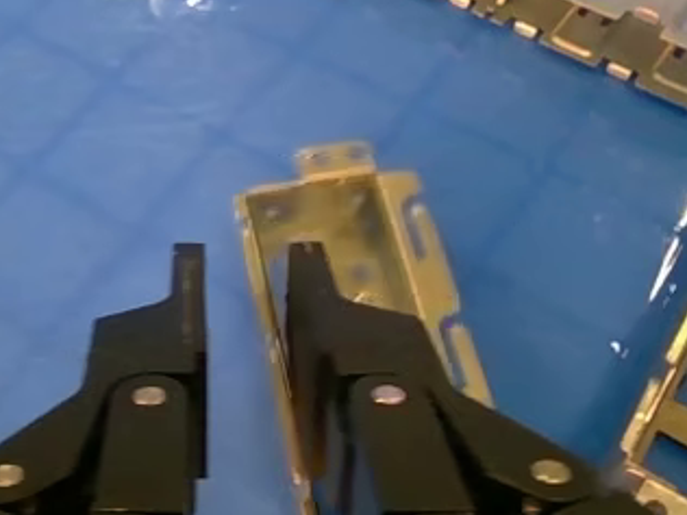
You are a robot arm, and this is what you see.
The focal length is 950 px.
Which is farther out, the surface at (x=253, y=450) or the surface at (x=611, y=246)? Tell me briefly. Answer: The surface at (x=611, y=246) is the more distant one.
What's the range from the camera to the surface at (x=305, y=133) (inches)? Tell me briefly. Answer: I'd estimate 8.6 in.
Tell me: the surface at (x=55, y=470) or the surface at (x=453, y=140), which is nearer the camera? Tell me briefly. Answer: It's the surface at (x=55, y=470).
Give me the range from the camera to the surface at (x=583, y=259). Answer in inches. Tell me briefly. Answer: Maybe 8.1 in.
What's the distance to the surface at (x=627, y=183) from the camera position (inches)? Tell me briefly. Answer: Roughly 8.5 in.
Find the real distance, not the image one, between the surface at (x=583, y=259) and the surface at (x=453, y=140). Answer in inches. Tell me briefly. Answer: About 1.5 in, straight-line.
